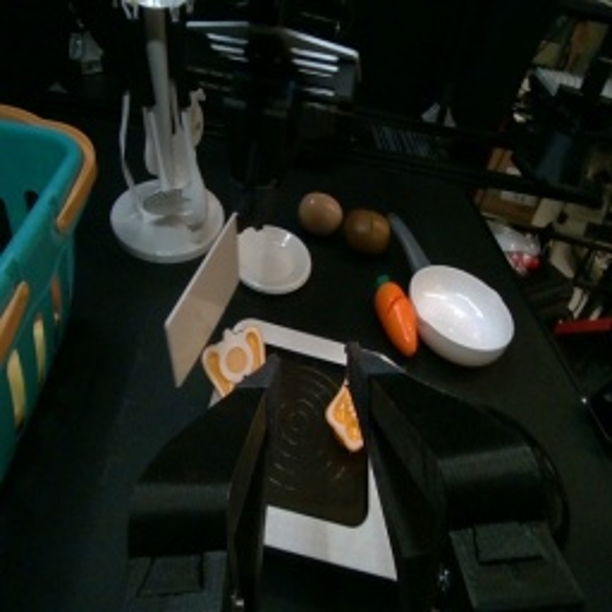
Which is at a greater distance from the camera, the carrot near 395,314 or the surface at 292,493? Reply in plain English. Answer: Comparing the carrot near 395,314 with the surface at 292,493, the object at greater depth is the carrot near 395,314.
Which is at a greater distance from the camera, the surface at 70,541 or the small plate near 278,261? Reply in plain English. Answer: Comparing the surface at 70,541 with the small plate near 278,261, the object at greater depth is the small plate near 278,261.
Which is at a greater distance from the camera, the surface at 180,548 or the white bowl near 462,319? Reply in plain English. Answer: Comparing the surface at 180,548 with the white bowl near 462,319, the object at greater depth is the white bowl near 462,319.
Which is at a greater distance from the camera, the surface at 584,565 or the surface at 120,280? Reply in plain English. Answer: Comparing the surface at 584,565 with the surface at 120,280, the object at greater depth is the surface at 120,280.
